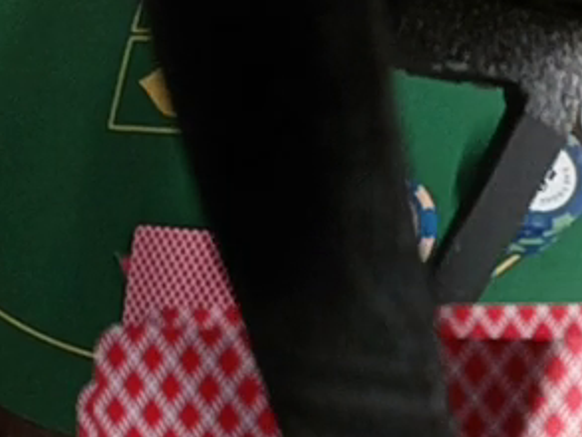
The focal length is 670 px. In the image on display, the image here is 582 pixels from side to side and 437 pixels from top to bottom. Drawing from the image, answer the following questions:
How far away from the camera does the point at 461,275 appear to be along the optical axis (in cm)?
12.1

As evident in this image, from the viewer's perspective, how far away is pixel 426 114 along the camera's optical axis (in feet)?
0.841

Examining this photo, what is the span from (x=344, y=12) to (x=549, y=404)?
0.146ft

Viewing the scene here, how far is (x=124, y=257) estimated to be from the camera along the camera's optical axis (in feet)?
0.884

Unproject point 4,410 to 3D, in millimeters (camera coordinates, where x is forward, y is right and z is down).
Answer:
(272, -129, 81)

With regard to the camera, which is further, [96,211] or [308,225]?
[96,211]

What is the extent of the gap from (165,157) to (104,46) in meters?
0.064

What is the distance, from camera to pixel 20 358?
0.272m

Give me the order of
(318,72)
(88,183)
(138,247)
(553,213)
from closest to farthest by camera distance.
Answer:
(318,72), (553,213), (138,247), (88,183)

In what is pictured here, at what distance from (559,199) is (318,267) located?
215 millimetres

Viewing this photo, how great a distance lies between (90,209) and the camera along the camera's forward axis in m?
0.276

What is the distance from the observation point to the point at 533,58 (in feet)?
0.384

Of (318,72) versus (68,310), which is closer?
(318,72)

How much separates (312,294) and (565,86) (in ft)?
0.341

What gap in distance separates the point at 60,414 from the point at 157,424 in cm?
22.7

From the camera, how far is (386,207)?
0.030 meters

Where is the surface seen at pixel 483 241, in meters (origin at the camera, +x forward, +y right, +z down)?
(0.120, 0.036, 0.004)

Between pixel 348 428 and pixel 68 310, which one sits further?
pixel 68 310

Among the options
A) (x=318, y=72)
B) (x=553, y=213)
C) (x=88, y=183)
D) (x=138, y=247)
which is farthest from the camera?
(x=88, y=183)

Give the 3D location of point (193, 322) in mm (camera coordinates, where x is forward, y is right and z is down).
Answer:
(63, -9, 10)

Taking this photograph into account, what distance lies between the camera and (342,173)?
0.029 meters

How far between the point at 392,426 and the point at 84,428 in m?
0.041

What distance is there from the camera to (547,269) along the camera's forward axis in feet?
0.777
